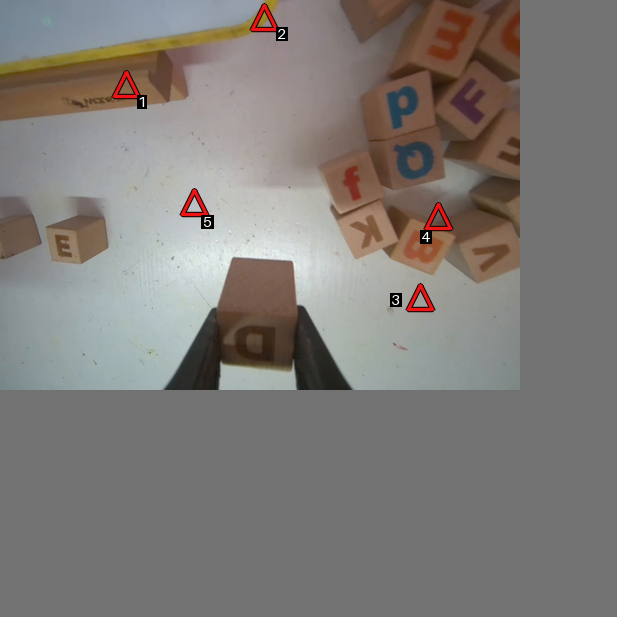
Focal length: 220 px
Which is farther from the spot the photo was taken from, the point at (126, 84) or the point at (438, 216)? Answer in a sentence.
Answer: It would be the point at (438, 216).
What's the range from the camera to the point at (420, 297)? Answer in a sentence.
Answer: Its depth is about 0.180m.
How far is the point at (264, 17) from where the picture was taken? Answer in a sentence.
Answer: I'd estimate 0.107m.
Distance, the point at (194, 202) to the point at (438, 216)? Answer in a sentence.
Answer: My estimate is 0.195m.
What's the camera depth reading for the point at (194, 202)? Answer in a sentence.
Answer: Its depth is about 0.193m.
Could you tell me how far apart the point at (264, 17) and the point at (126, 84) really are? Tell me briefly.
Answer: Estimated: 0.081m.
